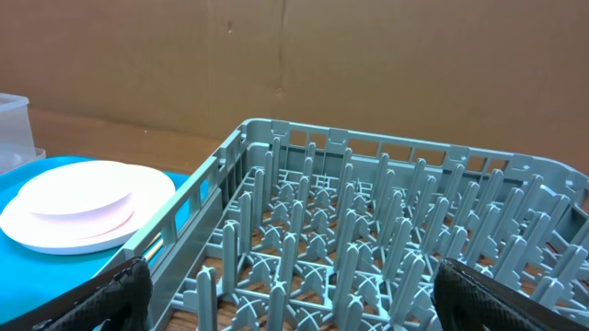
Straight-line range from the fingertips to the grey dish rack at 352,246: 156 mm.
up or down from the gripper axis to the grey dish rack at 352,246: Down.
